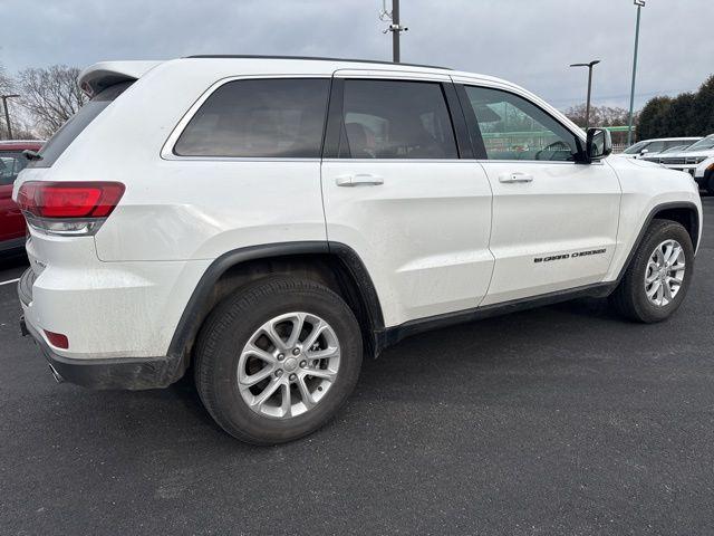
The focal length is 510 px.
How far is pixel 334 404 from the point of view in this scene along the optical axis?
266cm

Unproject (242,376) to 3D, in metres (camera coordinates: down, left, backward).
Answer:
(0.51, 0.53, -2.39)

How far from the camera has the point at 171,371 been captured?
7.48ft

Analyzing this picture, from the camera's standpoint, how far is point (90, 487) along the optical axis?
228 centimetres

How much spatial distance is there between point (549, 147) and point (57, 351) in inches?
120

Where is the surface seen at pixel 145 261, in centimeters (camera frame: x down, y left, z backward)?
(-3, 87, -211)

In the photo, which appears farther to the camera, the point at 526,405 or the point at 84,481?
the point at 526,405

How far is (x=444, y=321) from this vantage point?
3.00 metres

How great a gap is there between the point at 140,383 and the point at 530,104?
113 inches

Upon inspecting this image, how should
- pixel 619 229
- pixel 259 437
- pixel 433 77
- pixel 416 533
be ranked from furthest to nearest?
pixel 619 229
pixel 433 77
pixel 259 437
pixel 416 533

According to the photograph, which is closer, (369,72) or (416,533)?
(416,533)

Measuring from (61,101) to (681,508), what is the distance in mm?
63195

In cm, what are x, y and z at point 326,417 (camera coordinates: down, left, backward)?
(77, 16, -265)

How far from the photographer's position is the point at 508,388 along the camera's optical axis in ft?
10.2

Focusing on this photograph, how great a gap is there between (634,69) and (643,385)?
940 inches

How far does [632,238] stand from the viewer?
3734 mm

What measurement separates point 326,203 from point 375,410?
122 centimetres

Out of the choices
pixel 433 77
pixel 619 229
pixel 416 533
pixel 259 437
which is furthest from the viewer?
pixel 619 229

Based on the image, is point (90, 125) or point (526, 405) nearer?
point (90, 125)

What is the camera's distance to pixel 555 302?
3.53 metres

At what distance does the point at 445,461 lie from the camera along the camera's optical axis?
2408mm

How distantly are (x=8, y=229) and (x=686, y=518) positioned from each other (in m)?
6.99

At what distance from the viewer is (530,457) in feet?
7.95
